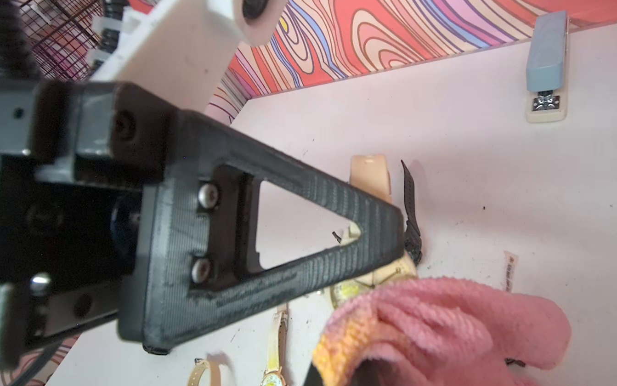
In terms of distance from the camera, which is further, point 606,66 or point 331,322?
point 606,66

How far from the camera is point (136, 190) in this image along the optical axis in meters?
0.110

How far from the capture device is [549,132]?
1.045ft

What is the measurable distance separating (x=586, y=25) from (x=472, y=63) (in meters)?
0.153

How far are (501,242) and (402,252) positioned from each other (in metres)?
0.240

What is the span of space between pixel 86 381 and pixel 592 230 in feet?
2.308

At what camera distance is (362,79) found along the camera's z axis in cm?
60.8

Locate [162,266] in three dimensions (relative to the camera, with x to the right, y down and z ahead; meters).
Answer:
(-0.045, 0.021, 0.104)

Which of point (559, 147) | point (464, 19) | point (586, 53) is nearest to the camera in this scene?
point (559, 147)

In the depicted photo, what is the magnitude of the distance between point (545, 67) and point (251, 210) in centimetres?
33.8

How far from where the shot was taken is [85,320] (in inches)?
4.17

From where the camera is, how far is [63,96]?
9.6 cm

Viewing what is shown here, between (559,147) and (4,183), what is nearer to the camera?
(4,183)

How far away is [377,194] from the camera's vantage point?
11.3cm

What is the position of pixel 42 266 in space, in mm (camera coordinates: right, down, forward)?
(-74, 19, 98)

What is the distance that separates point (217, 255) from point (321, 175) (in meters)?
0.045

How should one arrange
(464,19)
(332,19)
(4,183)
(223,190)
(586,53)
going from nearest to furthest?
(4,183) → (223,190) → (586,53) → (464,19) → (332,19)

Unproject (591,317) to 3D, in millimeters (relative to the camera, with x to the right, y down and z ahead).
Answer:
(219, 90, 216)

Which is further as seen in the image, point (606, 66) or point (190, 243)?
point (606, 66)

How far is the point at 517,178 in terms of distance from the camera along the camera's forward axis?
310 mm

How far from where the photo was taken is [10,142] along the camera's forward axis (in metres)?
0.091

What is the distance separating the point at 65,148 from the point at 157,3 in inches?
2.67

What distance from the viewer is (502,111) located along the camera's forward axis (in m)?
0.370
